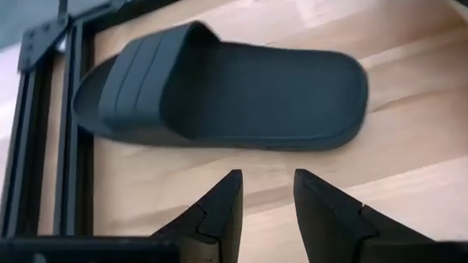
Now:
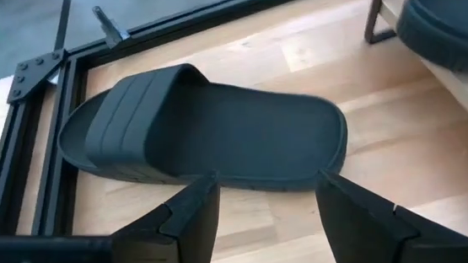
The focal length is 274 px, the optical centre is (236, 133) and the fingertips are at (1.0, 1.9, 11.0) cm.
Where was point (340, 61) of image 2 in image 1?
[360, 14]
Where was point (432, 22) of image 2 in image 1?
out of view
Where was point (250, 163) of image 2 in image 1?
[267, 123]
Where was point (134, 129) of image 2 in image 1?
[147, 93]
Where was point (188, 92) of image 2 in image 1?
[200, 52]
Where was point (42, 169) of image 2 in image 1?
[59, 138]
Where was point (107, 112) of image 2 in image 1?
[118, 77]
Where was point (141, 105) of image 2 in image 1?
[152, 67]
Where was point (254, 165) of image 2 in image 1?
[271, 125]
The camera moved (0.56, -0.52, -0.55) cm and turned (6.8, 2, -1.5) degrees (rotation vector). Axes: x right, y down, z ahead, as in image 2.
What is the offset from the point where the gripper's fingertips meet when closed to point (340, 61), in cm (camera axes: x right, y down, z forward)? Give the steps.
Match in image 1: (360, 14)
Lens distortion: small
Corrected for the turn = (360, 14) rotated by (-6.8, -2, 1.5) degrees = (346, 55)
Parallax in x = 346 - 340 = 6 px, too small to triangulate
Depth: about 27.0 cm
Right of the camera = (x - centre x) * depth / focal length = (340 - 236) * 27.0 / 274 = 10.2 cm
Down from the camera = (y - centre y) * depth / focal length = (61 - 133) * 27.0 / 274 = -7.1 cm
From the fingertips = (right, down, depth) - fingertips = (10.2, -7.1, 27.0) - (1.0, 1.9, 11.0) = (9.2, -9.0, 16.0) cm
Between the fingers? no
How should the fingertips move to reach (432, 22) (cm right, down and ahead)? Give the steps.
Match in image 1: out of view, so can't triangulate
Depth: about 16.7 cm
Right of the camera: about 12.1 cm
Down from the camera: about -6.9 cm
From the fingertips = (right, down, depth) - fingertips = (12.1, -6.9, 16.7) - (1.0, 1.9, 11.0) = (11.1, -8.8, 5.7) cm
Between the fingers? no
